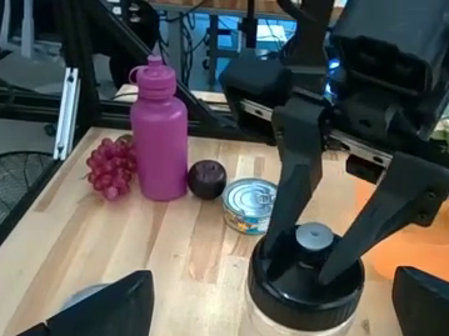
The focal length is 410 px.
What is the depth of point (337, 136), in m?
0.23
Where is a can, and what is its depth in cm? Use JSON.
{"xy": [250, 192], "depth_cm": 55.9}
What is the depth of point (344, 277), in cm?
22.3
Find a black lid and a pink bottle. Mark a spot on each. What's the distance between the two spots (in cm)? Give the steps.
Black lid: pixel (309, 306), depth ≈ 21.3 cm
Pink bottle: pixel (159, 113), depth ≈ 50.6 cm
Gap in the image plane ≈ 22.7 cm
Depth gap = 50.6 - 21.3 = 29.3 cm
Straight-line distance = √(gap in the image plane² + depth gap²) = √(22.7² + 29.3²) = 37.1 cm
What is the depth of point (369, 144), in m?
0.23
